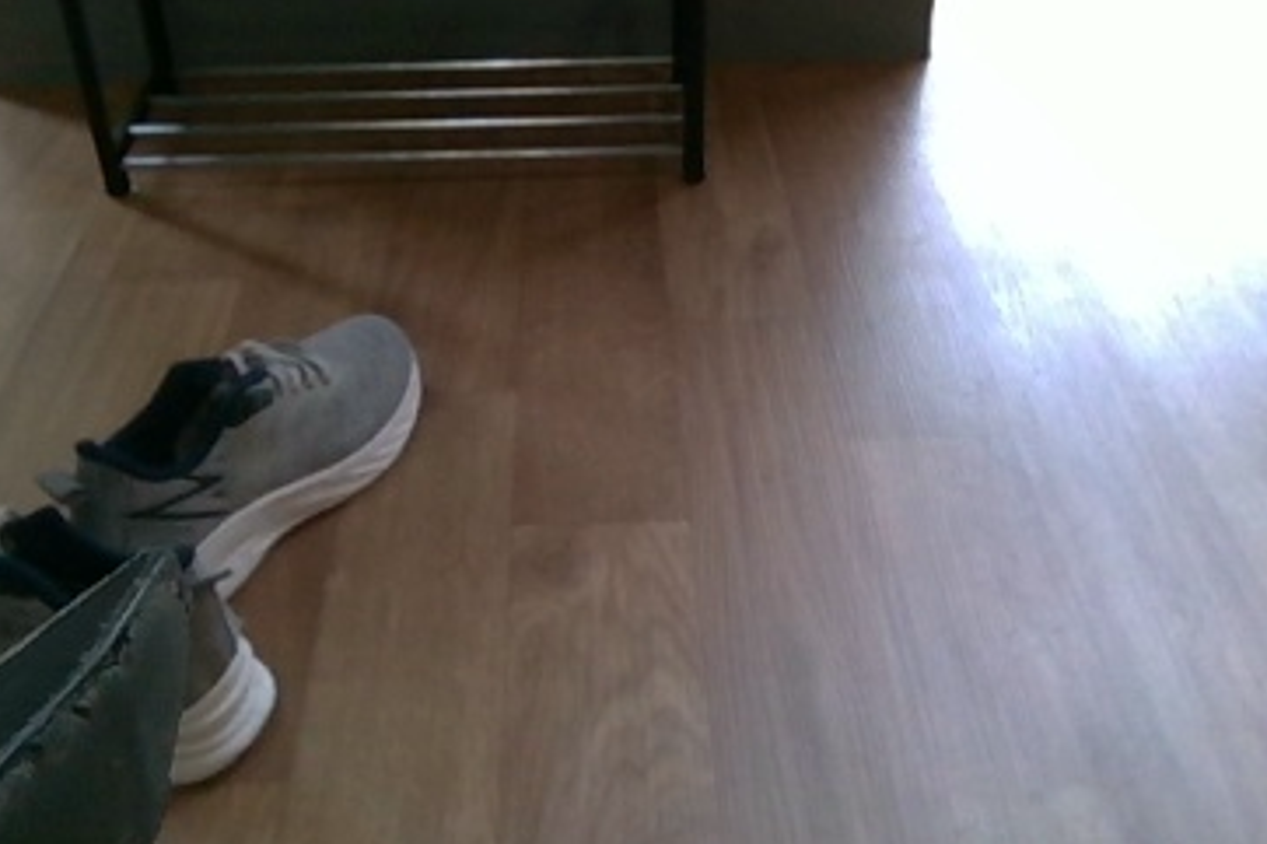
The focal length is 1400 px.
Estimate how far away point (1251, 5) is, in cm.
142.9
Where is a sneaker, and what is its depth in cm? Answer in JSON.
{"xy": [271, 432], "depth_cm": 78.1}
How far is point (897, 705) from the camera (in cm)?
70.5
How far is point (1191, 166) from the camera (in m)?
1.156
